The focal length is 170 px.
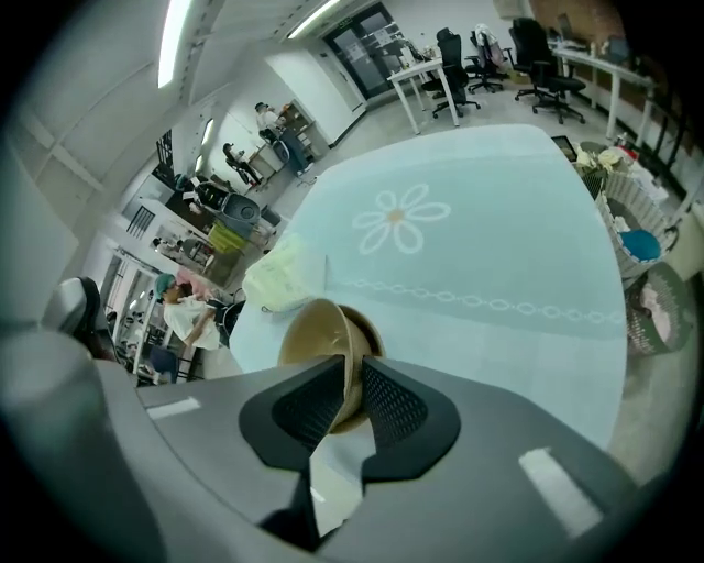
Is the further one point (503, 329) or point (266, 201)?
point (266, 201)

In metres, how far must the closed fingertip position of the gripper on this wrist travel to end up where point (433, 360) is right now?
0.097

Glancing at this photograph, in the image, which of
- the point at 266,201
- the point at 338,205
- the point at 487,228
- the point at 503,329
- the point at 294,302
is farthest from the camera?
the point at 266,201

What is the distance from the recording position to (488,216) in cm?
16.9

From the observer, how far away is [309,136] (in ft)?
8.688

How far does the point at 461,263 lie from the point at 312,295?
0.196 metres

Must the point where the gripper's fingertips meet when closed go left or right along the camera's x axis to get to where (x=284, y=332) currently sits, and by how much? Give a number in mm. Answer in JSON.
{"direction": "left", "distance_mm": 108}

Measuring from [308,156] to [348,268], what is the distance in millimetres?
4124

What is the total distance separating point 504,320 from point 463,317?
0.040m

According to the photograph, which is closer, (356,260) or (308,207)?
(356,260)

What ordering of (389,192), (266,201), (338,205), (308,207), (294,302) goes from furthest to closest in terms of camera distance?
(266,201), (308,207), (338,205), (389,192), (294,302)

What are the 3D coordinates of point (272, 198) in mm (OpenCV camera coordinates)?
(-1794, -1726, 3273)

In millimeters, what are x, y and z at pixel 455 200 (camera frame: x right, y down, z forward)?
(148, -109, 205)

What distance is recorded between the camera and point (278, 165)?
11.432 ft

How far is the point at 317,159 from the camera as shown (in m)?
3.062

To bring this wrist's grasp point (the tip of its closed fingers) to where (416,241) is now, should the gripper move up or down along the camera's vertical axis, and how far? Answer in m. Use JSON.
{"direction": "up", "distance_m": 0.100}

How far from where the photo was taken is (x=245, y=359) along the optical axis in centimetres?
27.8

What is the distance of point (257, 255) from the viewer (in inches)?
87.62

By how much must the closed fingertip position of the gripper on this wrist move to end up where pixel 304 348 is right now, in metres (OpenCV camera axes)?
(-0.036, 0.009, 0.028)

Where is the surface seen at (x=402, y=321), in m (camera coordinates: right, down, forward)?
(0.055, 0.051, 0.178)

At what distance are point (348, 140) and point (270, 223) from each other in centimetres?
232.2

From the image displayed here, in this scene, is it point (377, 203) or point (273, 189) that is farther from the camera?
point (273, 189)

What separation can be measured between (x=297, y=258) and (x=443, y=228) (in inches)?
8.14

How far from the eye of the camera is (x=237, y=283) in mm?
2260

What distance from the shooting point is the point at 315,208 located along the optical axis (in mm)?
407

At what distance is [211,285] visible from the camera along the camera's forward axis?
2407mm

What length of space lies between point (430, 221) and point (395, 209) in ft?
0.226
